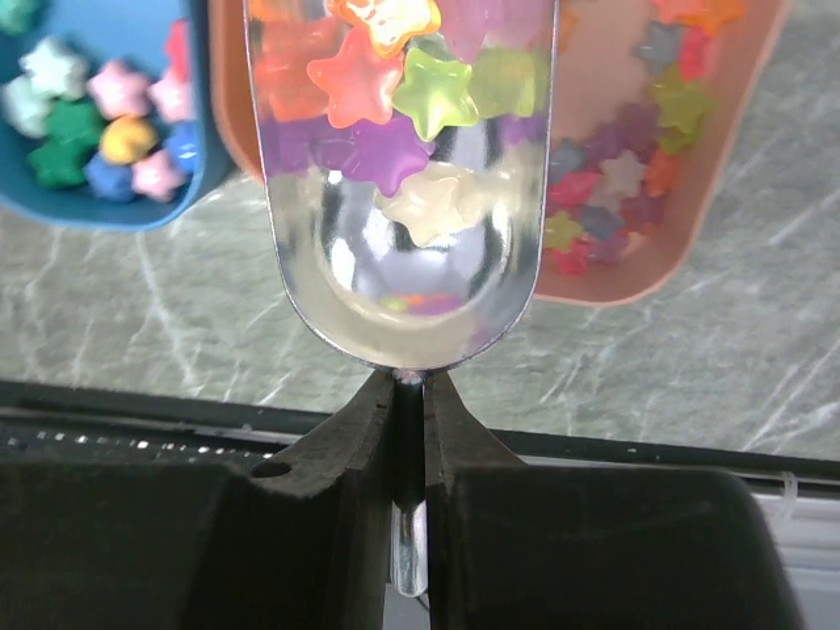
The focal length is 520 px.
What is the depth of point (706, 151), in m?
0.21
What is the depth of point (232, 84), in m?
0.20
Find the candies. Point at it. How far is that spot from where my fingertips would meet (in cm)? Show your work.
Where the fingertips would meet: pixel (411, 376), depth ≈ 14.9 cm
Candies: pixel (433, 84), depth ≈ 9.5 cm
Forward = object depth - fingertip depth = 9.5 - 14.9 = -5.4 cm
Right of the fingertips ≈ 0.6 cm
Down from the fingertips ≈ -6.0 cm
Total distance = √(forward² + right² + down²) = √((-5.4)² + 0.6² + (-6.0)²) = 8.1 cm
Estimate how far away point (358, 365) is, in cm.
30.1
